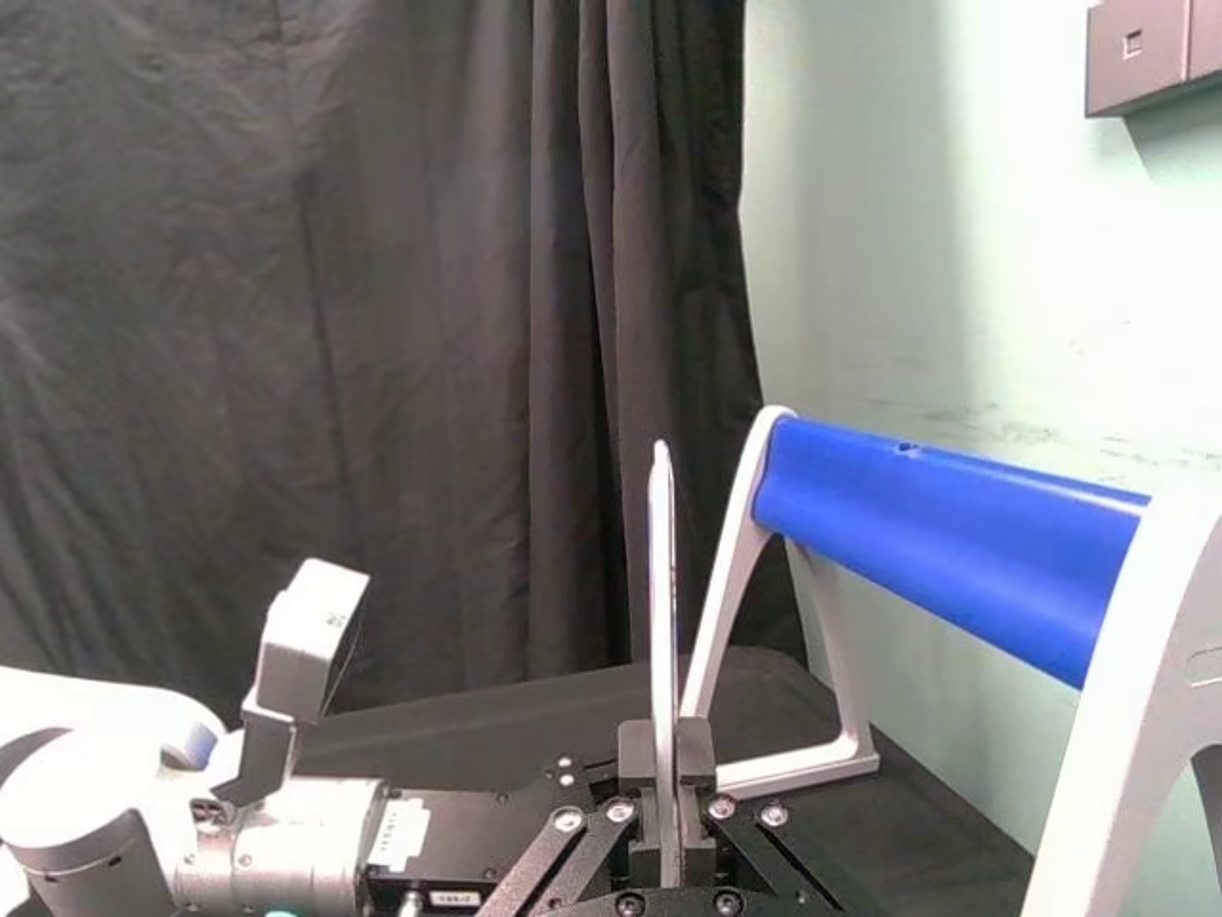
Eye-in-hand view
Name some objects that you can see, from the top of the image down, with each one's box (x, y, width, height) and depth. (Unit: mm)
- black curtain: [0, 0, 760, 716]; 1142 mm
- gray wall box: [1086, 0, 105, 115]; 578 mm
- blue and white rack: [680, 407, 542, 510]; 239 mm

